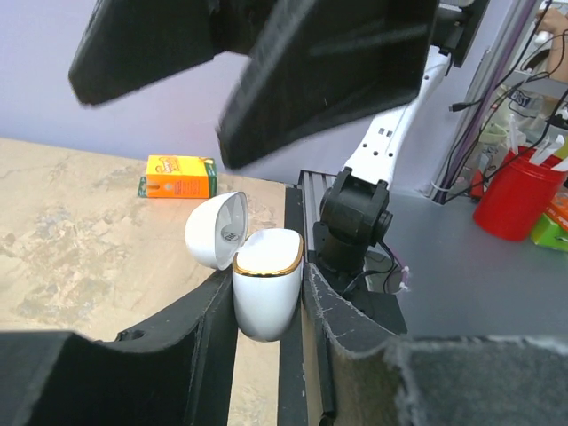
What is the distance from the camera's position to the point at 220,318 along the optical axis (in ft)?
0.300

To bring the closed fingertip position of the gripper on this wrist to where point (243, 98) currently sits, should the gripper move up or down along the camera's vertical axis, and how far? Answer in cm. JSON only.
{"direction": "up", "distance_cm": 5.5}

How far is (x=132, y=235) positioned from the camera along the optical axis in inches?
19.90

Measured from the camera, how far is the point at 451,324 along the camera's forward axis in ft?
1.522

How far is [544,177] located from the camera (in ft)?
1.925

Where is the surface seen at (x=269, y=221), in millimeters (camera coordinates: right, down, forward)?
(-35, 10, 598)

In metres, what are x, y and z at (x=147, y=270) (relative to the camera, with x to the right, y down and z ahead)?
(-0.188, 0.072, 0.456)

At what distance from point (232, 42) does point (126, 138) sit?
638 mm

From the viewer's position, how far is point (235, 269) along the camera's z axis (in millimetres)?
112

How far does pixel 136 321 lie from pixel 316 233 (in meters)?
0.297

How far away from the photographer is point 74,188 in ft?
1.884

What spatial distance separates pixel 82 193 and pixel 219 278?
55.3cm

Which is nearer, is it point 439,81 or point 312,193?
point 439,81

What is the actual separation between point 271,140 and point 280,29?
0.092ft

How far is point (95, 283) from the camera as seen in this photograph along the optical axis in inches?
16.66

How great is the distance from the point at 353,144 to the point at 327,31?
65.1cm

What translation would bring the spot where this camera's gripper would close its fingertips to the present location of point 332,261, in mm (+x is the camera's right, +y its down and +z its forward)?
(69, 40, 343)

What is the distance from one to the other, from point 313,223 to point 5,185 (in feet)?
1.659

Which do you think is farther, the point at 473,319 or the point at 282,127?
the point at 473,319

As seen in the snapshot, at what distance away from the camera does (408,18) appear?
4.37 inches

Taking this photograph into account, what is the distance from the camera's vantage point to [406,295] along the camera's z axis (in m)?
0.495

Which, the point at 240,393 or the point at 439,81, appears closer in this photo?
the point at 240,393

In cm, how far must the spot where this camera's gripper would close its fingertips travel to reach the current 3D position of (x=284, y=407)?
25.7

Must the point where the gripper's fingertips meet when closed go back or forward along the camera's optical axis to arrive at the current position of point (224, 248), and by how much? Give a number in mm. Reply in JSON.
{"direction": "back", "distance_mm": 32}

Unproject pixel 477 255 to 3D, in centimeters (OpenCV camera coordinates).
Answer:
(33.2, 7.0, 60.9)

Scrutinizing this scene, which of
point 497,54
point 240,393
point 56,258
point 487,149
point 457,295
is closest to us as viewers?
point 240,393

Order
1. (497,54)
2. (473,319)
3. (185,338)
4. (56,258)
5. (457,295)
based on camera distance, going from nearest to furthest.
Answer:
(185,338)
(56,258)
(473,319)
(457,295)
(497,54)
